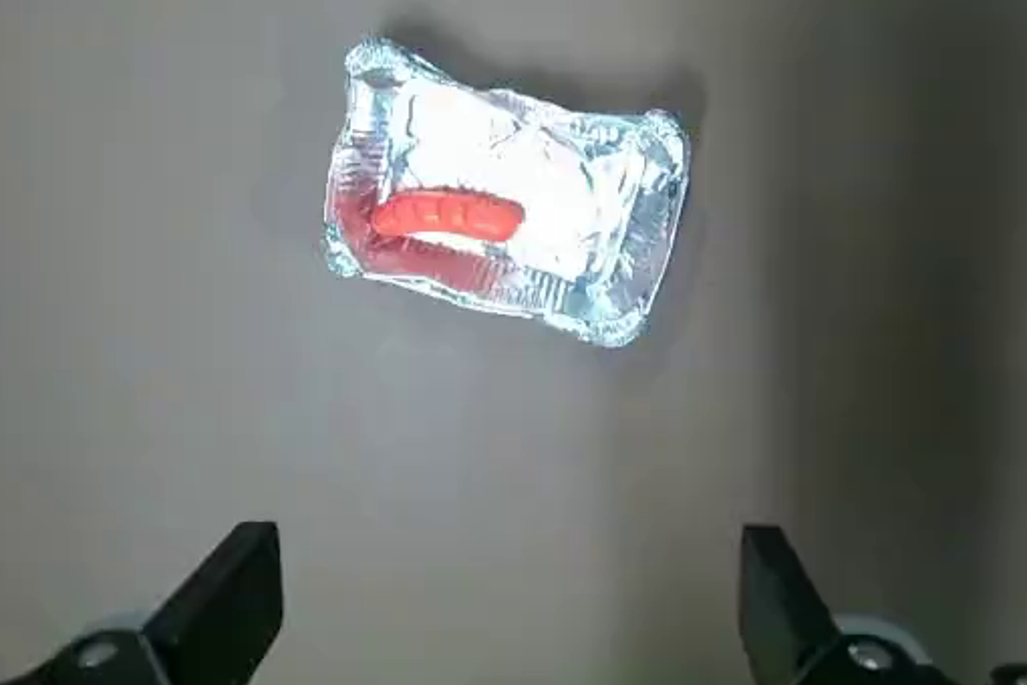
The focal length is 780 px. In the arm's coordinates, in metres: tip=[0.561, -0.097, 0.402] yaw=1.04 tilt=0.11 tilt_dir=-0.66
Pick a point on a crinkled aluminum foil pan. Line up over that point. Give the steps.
Crinkled aluminum foil pan: at (574, 262)
Spot straight below the gripper: (563, 221)
Offset right in the image ≈ 0.007 m
Offset up in the image ≈ -0.028 m
Image right, in the arm's axes = (cos(yaw), sin(yaw)) = (cos(1.04), sin(1.04)) = (0.506, 0.862)
Image up, in the arm's axes = (-sin(yaw), cos(yaw)) = (-0.862, 0.506)
Move = offset right × image right + offset up × image up = 0.007 × (0.506, 0.862) + (-0.028) × (-0.862, 0.506) = (0.028, -0.008) m
New position = tip + move = (0.561, -0.097) + (0.028, -0.008) = (0.589, -0.105) m
Length of the move = √(0.028² + (-0.008)²) = 0.029 m
Lined up already (within 0.02 m)? 0.029 ≥ 0.02, so no
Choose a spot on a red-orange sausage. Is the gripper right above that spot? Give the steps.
Red-orange sausage: at (444, 214)
Spot straight below the gripper: (563, 221)
Offset right in the image ≈ -0.081 m
Offset up in the image ≈ 0.006 m
Image right, in the arm's axes = (cos(yaw), sin(yaw)) = (cos(1.04), sin(1.04)) = (0.506, 0.862)
Image up, in the arm's axes = (-sin(yaw), cos(yaw)) = (-0.862, 0.506)
Move = offset right × image right + offset up × image up = -0.081 × (0.506, 0.862) + 0.006 × (-0.862, 0.506) = (-0.046, -0.067) m
New position = tip + move = (0.561, -0.097) + (-0.046, -0.067) = (0.515, -0.164) m
Length of the move = √((-0.046)² + (-0.067)²) = 0.081 m
Lined up (within 0.02 m)? 0.081 ≥ 0.02, so no
